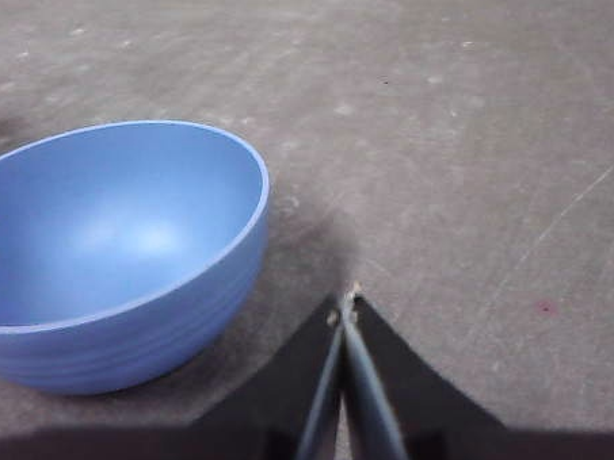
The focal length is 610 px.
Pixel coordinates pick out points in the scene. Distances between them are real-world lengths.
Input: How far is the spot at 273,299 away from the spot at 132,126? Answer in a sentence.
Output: That's roughly 11.7 centimetres.
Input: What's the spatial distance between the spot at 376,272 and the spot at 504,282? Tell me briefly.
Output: roughly 6.5 centimetres
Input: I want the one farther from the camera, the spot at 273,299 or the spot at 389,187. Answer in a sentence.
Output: It's the spot at 389,187.
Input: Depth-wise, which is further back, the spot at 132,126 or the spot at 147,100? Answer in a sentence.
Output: It's the spot at 147,100.
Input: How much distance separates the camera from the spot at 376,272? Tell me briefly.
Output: Maybe 31.8 centimetres.
